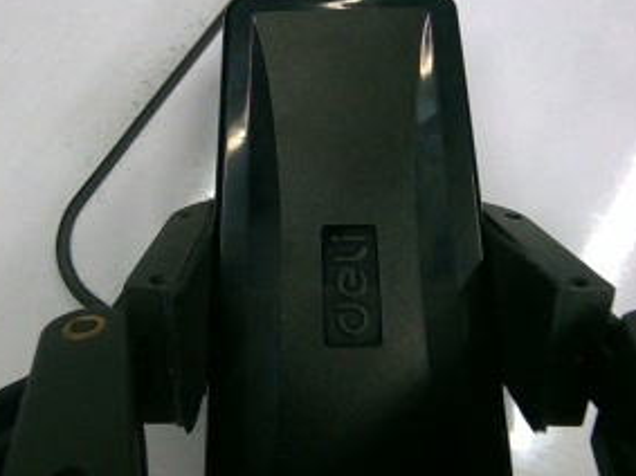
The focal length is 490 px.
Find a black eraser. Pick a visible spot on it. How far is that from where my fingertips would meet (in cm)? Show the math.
Where the fingertips would meet: pixel (342, 239), depth ≈ 11.4 cm
Black eraser: pixel (347, 230), depth ≈ 7.9 cm
Ahead = object depth − fingertip depth = 7.9 − 11.4 = -3.5 cm
Right of the fingertips ≈ -0.2 cm
Down from the fingertips ≈ -0.4 cm
Straight-line distance = √(ahead² + right² + down²) = √((-3.5)² + (-0.2)² + (-0.4)²) = 3.5 cm
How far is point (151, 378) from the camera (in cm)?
6.7
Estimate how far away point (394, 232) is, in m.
0.079
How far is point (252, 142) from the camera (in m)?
0.084
